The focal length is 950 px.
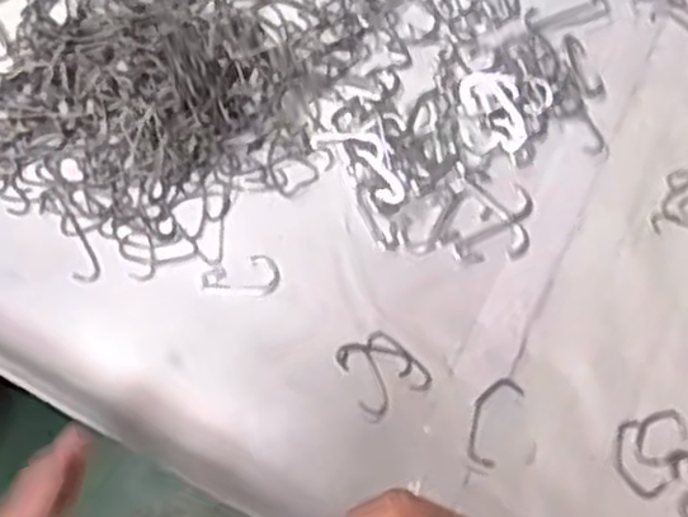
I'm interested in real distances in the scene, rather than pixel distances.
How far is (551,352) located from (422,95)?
0.455 ft

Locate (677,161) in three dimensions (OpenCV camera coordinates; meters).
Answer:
(0.164, -0.048, 0.477)

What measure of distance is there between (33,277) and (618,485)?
27.8cm

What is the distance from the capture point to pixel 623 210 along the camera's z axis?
472 mm

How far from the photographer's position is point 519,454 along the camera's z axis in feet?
1.428

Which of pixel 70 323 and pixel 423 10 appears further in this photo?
pixel 423 10

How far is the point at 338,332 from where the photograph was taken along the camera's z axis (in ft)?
1.447

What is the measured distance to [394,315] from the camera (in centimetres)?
44.6

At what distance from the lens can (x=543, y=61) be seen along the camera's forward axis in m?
0.484

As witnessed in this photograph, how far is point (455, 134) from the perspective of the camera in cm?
47.2

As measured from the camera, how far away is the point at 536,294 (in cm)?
45.7

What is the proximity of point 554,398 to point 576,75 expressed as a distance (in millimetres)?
162

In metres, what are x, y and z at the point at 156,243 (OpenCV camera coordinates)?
(-0.088, -0.007, 0.445)

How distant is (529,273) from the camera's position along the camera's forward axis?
460 millimetres

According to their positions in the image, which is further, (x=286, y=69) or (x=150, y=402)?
(x=286, y=69)

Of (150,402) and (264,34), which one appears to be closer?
(150,402)

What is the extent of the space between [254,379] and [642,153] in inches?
8.71

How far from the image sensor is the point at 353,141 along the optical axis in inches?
18.20

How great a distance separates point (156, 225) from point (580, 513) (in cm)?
22.9

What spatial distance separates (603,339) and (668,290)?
4.1cm

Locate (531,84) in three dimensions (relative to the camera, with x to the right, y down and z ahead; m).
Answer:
(0.093, -0.087, 0.472)
